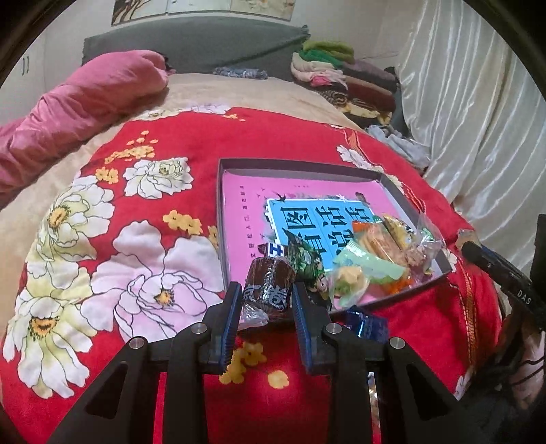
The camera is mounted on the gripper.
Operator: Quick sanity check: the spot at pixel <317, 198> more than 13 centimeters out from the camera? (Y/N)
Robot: Y
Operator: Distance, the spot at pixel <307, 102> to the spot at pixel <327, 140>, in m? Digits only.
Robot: 0.511
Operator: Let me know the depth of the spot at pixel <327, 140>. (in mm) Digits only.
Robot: 485
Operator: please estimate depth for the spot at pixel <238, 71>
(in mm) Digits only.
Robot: 1306
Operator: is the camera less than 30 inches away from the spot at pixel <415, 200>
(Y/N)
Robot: Y
